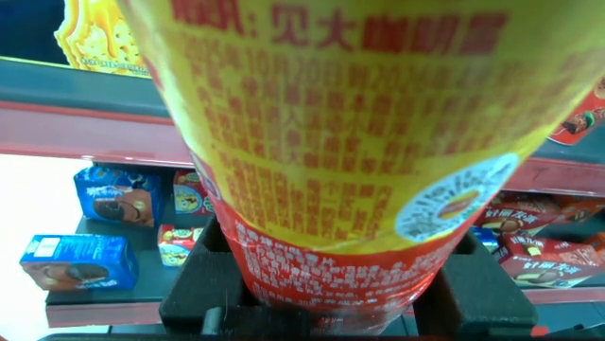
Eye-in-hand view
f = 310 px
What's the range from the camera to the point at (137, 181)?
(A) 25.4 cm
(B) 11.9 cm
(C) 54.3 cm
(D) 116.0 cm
(C)
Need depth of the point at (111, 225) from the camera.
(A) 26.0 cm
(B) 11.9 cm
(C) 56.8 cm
(C)
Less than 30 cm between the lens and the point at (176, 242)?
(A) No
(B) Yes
(A)
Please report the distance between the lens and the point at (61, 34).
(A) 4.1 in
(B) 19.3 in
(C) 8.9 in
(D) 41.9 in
(C)
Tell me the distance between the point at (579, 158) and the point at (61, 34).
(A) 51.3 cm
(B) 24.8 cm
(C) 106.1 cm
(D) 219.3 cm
(A)
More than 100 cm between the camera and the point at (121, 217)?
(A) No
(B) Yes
(A)
